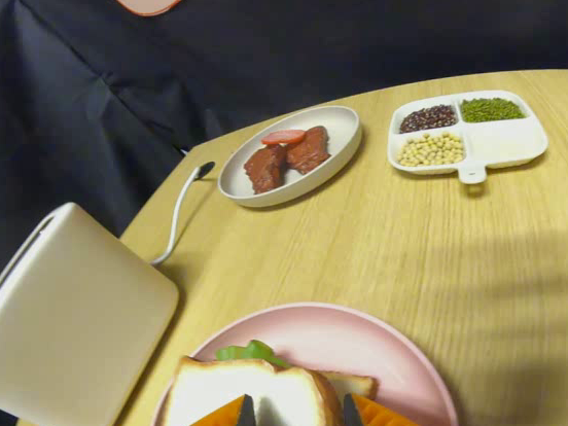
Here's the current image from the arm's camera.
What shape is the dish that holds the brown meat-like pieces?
Round and shallow

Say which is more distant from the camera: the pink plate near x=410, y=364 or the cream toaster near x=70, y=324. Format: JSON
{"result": "cream toaster"}

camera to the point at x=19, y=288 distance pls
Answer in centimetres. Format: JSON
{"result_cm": 19.5}

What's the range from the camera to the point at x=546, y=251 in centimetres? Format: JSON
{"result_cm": 17.3}

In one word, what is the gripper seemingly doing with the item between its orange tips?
Grasping

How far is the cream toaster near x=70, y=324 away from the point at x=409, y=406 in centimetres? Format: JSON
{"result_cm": 25.9}

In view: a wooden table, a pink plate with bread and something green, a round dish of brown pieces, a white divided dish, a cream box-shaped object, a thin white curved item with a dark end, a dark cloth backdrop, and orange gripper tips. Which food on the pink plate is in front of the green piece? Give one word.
Bread

